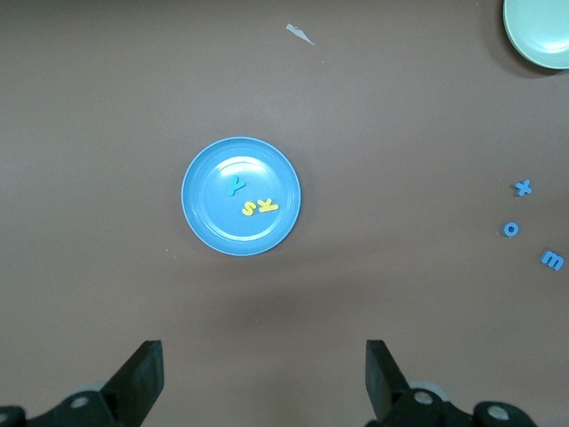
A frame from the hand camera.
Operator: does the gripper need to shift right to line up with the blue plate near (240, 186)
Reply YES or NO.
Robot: NO
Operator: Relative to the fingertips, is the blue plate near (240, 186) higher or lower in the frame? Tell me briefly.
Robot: The blue plate near (240, 186) is higher in the frame.
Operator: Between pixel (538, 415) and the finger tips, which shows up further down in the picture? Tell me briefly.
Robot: Pixel (538, 415) is further down in the picture.
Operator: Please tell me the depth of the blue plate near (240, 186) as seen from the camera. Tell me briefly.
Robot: Its depth is about 58.5 centimetres.
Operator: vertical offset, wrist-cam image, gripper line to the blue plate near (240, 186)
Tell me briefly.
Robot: About 7.7 centimetres up.
